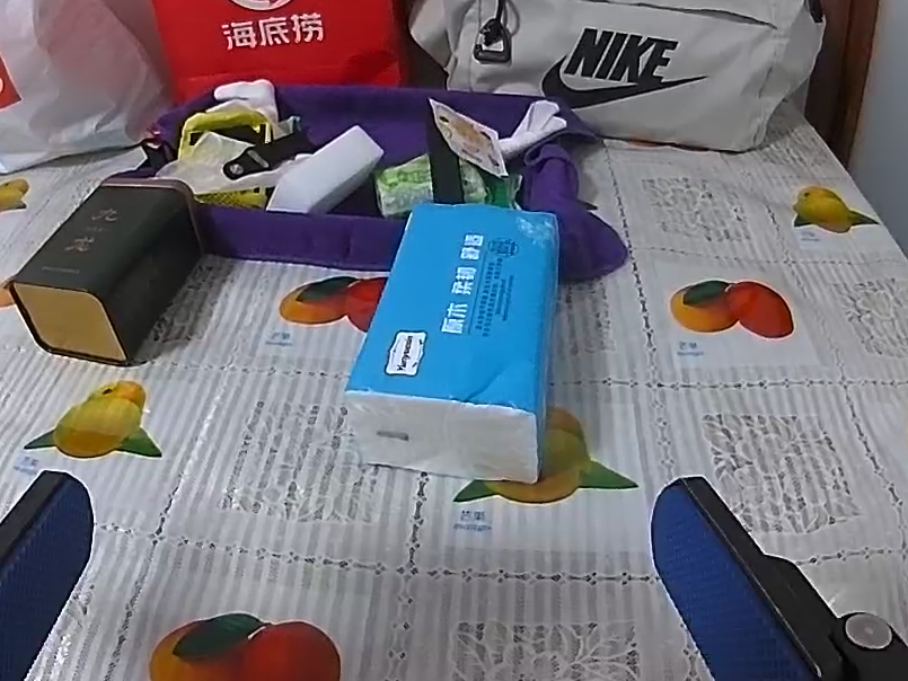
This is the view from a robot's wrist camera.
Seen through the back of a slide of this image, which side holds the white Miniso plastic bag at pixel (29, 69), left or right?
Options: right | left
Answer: right
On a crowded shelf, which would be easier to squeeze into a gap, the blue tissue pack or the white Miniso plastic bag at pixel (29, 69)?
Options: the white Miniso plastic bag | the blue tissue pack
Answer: the blue tissue pack
